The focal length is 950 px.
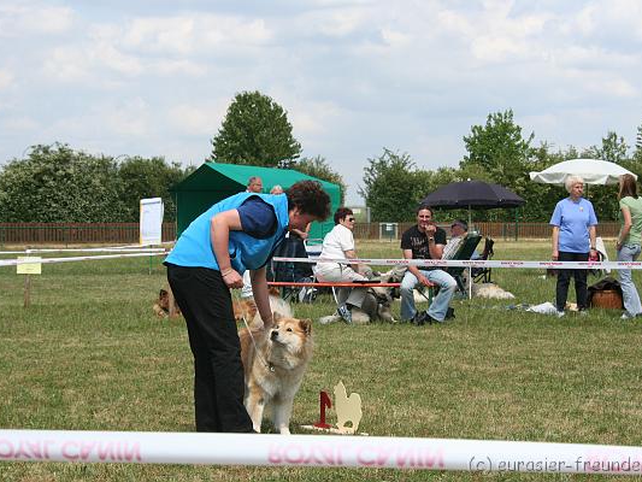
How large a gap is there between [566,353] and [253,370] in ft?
13.5

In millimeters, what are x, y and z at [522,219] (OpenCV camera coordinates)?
(9874, -1035, 46636)

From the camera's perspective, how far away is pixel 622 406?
20.3 feet

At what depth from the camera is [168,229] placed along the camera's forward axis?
41.5m

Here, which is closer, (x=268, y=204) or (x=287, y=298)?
(x=268, y=204)

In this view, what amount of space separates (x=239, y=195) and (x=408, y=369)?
330 cm

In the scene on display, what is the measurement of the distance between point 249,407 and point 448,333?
197 inches

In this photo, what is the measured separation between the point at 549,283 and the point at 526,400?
10.6m

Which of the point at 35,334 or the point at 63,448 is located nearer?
the point at 63,448

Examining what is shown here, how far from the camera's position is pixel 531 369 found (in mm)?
7750

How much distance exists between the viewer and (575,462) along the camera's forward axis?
2043mm

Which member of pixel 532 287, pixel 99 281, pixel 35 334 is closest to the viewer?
pixel 35 334

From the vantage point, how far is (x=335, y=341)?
9.45m

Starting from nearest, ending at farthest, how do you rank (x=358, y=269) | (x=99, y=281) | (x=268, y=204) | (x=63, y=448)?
(x=63, y=448) < (x=268, y=204) < (x=358, y=269) < (x=99, y=281)

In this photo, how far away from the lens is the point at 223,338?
4.82 meters

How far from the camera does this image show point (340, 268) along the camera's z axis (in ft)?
37.2

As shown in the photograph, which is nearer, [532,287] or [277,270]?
[277,270]

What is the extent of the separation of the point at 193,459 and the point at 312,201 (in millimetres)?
2848

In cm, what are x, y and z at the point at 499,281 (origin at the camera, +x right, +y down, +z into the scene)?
(327, 74, 1740)

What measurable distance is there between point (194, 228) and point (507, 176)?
145ft

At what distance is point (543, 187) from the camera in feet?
151

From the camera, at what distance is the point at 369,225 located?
44284mm

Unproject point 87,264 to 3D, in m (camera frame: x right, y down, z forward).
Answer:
(-6.24, 0.63, 25.23)
